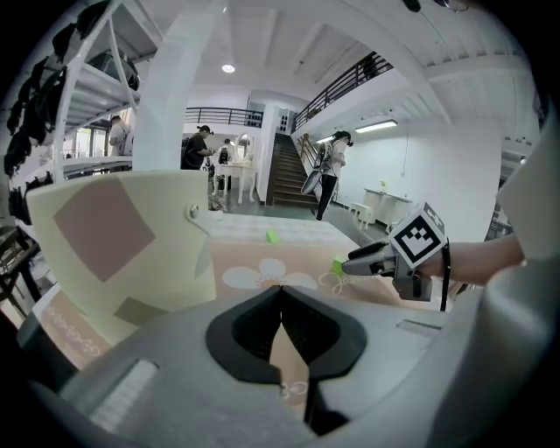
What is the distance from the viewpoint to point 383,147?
8.054ft

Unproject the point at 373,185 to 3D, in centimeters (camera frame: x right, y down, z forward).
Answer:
(235.1, -94.7, 283.6)

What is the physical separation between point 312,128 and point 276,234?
15.446 feet

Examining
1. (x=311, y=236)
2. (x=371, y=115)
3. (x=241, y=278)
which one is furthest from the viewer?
(x=371, y=115)

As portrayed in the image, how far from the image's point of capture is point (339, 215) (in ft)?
3.14

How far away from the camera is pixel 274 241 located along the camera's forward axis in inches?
15.35

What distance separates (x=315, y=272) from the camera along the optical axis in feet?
0.92

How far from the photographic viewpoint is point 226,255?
0.29 metres

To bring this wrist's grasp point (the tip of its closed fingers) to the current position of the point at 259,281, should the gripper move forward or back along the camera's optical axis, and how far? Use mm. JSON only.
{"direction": "forward", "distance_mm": 125}

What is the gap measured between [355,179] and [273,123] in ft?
8.69

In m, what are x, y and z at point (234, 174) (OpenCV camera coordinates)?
(-0.906, -0.991, 2.544)

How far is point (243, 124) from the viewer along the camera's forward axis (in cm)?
497.3

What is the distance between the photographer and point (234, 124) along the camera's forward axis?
15.975 ft

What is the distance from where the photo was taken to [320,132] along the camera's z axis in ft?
13.07

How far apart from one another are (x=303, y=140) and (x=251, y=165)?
2.88 meters

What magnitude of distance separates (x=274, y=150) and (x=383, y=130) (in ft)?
9.01

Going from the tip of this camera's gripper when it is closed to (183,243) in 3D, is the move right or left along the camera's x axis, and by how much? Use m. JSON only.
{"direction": "left", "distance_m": 0.077}

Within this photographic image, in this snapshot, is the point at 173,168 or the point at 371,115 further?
the point at 371,115

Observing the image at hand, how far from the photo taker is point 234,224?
0.47 m

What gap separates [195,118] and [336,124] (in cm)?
561.4

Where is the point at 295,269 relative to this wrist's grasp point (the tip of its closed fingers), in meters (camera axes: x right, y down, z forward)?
(0.028, 0.050, 0.174)

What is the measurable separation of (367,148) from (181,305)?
4.26 m

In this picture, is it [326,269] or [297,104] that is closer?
[326,269]

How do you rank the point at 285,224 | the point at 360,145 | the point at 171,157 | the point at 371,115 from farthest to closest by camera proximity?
the point at 360,145
the point at 371,115
the point at 171,157
the point at 285,224

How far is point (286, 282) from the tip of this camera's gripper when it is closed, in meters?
0.15

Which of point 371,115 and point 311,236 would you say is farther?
point 371,115

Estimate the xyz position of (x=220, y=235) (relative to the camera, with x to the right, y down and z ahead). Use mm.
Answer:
(-176, 39, 373)
